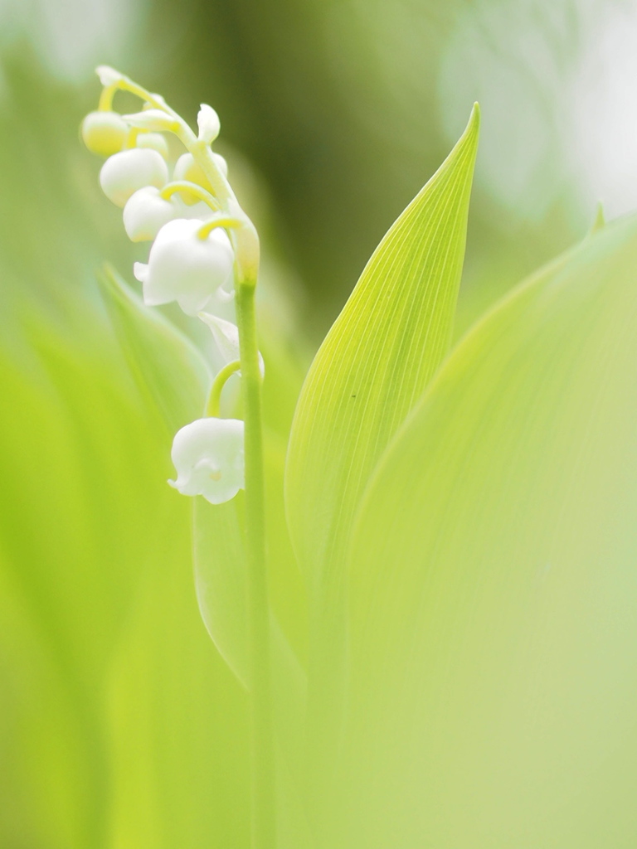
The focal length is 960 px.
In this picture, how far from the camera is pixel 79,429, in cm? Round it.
Its depth is about 13 cm.
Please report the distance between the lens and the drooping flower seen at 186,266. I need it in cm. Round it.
9 cm, roughly.
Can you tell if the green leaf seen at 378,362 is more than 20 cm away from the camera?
No.
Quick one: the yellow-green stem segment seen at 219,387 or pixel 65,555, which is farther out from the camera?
Probably pixel 65,555.
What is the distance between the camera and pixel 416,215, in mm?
Estimated at 98 mm.
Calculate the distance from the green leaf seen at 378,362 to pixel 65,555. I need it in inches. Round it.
About 2 in.
